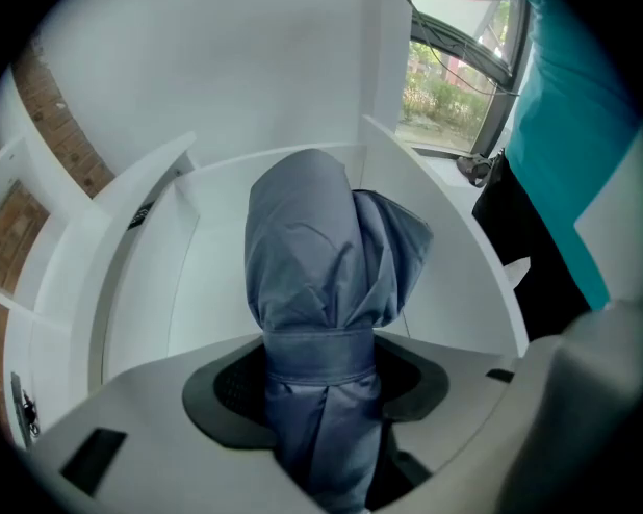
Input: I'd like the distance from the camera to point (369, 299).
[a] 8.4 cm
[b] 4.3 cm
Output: [a] 8.4 cm
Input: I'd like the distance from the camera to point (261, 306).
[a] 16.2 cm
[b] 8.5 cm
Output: [b] 8.5 cm
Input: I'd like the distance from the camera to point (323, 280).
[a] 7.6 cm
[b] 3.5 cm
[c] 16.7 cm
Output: [a] 7.6 cm
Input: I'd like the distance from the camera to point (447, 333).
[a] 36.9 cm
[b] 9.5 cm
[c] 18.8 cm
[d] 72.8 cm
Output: [b] 9.5 cm
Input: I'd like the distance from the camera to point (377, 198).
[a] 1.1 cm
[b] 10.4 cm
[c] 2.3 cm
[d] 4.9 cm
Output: [b] 10.4 cm
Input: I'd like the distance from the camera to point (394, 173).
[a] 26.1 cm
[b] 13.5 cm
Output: [b] 13.5 cm
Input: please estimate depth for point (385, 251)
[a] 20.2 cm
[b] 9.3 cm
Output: [b] 9.3 cm
